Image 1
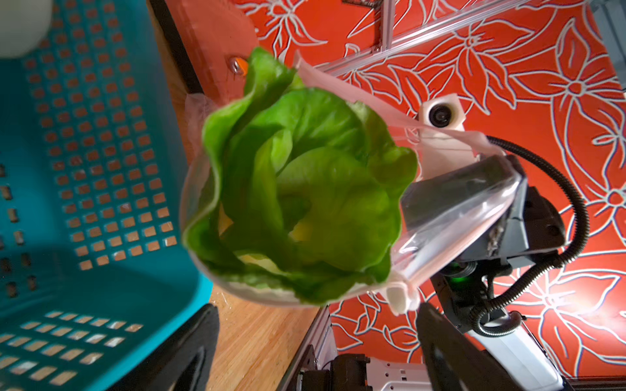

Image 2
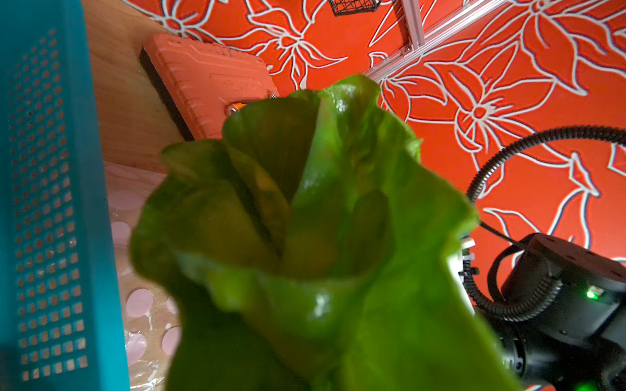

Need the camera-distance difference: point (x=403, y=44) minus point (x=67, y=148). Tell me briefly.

The gap is 462 mm.

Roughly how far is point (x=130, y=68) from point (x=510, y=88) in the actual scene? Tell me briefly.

It comes to 764 mm.

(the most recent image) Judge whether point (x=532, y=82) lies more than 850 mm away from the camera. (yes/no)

No

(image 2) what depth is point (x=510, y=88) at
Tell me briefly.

Depth: 524 mm.

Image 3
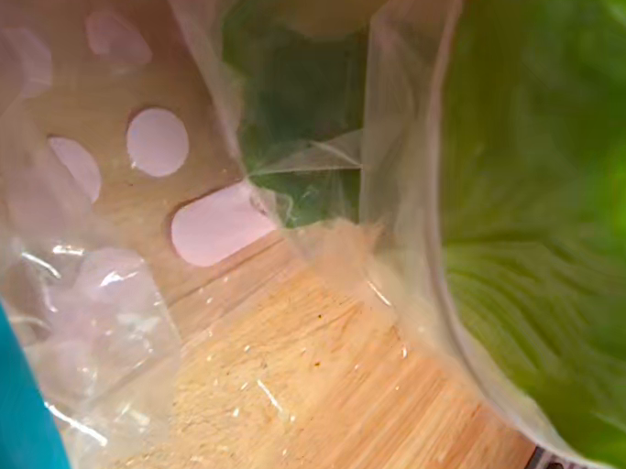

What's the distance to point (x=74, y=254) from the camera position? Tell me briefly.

That's 240 mm.

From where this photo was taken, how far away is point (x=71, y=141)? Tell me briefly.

About 244 mm.

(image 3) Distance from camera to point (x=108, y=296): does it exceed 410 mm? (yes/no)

No

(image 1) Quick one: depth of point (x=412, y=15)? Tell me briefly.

Roughly 641 mm from the viewpoint.

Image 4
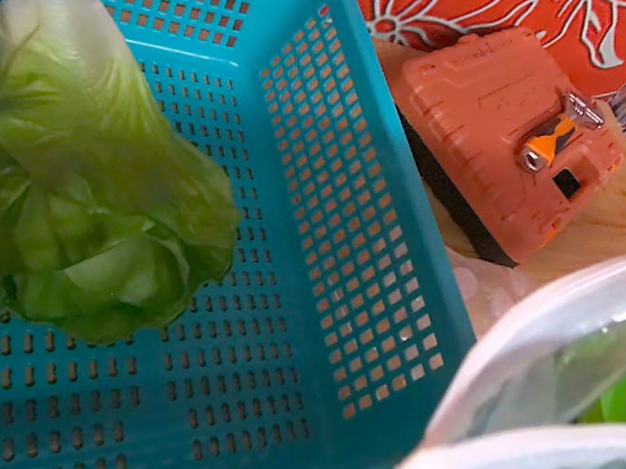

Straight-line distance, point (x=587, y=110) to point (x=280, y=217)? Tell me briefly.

Roughly 383 mm in a straight line.

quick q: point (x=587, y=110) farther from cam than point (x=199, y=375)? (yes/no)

Yes

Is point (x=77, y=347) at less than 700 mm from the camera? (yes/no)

Yes

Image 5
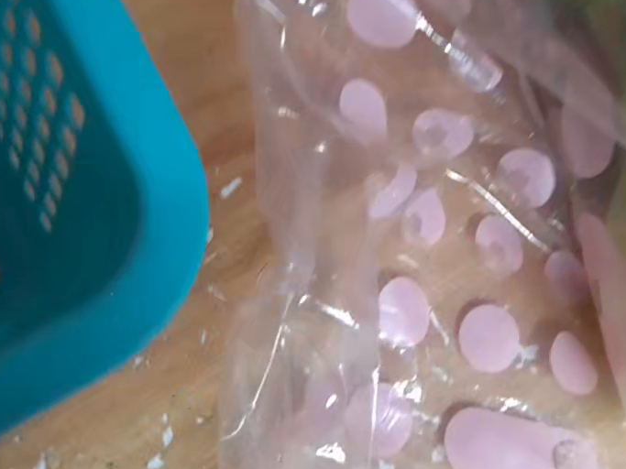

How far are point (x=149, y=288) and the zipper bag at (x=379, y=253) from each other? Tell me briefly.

Around 139 mm, point to point.

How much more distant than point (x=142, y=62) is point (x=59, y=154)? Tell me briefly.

Depth difference is 33 mm.

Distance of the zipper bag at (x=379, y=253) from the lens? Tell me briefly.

255 mm.

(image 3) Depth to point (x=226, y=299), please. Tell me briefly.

286 mm, roughly.

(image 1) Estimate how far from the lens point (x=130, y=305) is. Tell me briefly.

I'd say 147 mm.

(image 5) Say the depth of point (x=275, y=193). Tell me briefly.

I'd say 249 mm.

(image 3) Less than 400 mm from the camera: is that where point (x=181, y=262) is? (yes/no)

Yes

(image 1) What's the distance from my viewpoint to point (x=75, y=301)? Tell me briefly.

154 mm or so.

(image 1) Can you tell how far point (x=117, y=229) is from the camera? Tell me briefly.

Around 167 mm.

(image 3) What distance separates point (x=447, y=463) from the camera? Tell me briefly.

It's about 400 mm away.

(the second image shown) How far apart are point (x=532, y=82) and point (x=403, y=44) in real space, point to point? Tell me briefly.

Roughly 320 mm.

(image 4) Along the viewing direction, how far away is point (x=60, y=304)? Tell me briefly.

Roughly 303 mm from the viewpoint.

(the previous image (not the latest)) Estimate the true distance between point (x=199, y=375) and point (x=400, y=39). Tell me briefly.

My estimate is 431 mm.

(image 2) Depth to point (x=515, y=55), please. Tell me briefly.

I'd say 522 mm.

